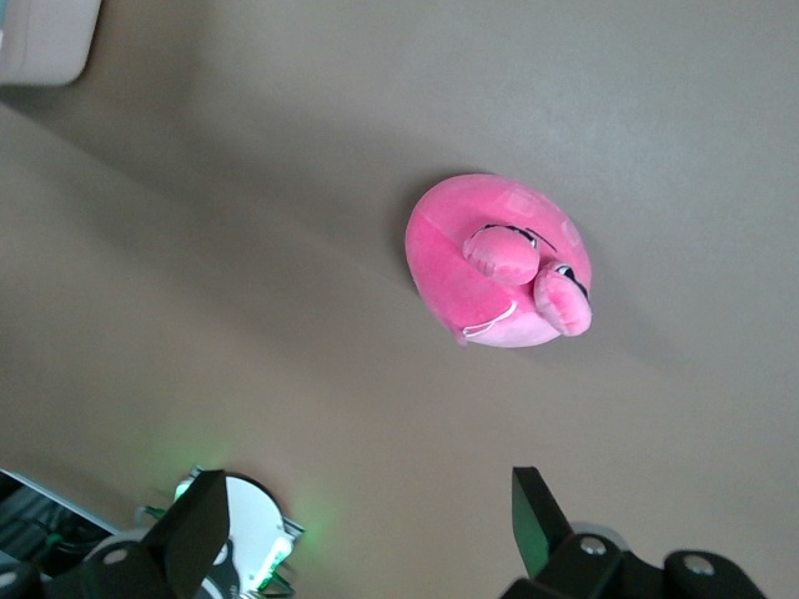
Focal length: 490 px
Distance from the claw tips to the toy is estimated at 21 centimeters.
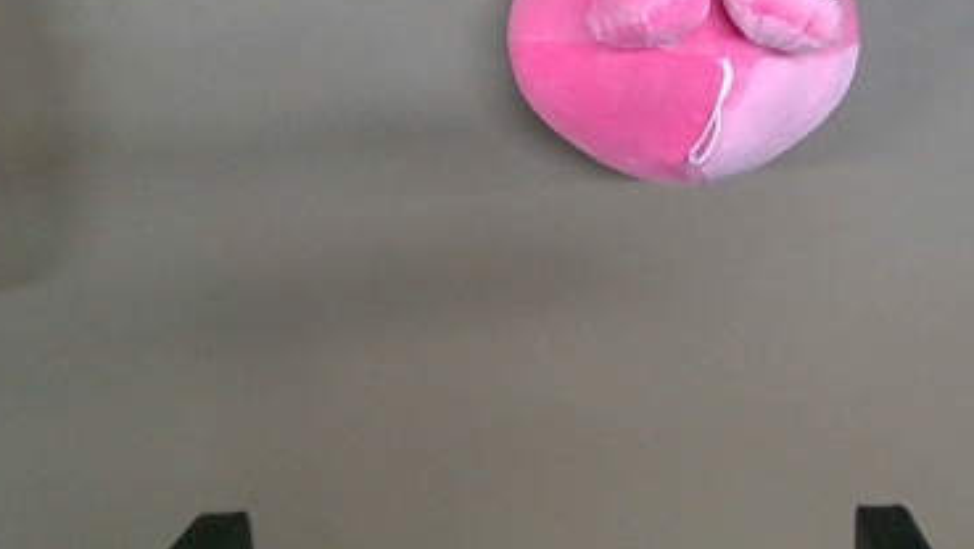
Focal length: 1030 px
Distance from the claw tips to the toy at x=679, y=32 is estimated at 31 centimeters.
